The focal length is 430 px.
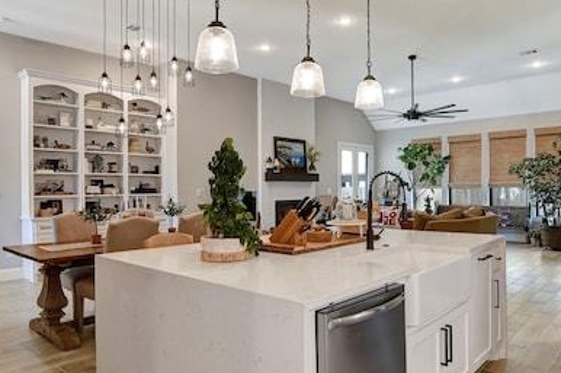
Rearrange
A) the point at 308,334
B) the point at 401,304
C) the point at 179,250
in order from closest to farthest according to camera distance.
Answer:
the point at 308,334 → the point at 401,304 → the point at 179,250

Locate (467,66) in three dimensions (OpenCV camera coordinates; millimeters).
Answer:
(3334, -2155, 7568)

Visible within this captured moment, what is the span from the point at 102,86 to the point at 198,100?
3.03m

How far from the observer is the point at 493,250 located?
9.13ft

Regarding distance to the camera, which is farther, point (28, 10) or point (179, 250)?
point (28, 10)

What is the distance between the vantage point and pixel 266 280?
65.8 inches

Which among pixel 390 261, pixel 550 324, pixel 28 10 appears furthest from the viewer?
pixel 28 10

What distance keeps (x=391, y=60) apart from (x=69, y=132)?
523cm

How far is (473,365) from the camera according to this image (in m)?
2.48

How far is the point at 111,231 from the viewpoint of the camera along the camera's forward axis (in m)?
3.44

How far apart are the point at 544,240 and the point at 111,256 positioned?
828 centimetres

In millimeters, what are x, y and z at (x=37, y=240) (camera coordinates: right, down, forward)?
(-3193, 702, 5672)

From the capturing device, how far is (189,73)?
13.8 ft

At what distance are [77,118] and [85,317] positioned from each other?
135 inches

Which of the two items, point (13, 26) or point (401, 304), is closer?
point (401, 304)

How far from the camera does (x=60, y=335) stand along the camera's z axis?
3348mm

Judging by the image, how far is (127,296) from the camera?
2.07 m

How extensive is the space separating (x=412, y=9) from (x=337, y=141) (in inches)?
214

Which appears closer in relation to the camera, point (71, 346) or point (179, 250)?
point (179, 250)

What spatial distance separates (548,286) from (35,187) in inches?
266

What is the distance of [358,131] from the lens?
433 inches

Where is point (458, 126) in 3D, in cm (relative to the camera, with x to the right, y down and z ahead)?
(438, -147, 1046)

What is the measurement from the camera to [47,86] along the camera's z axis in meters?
6.21
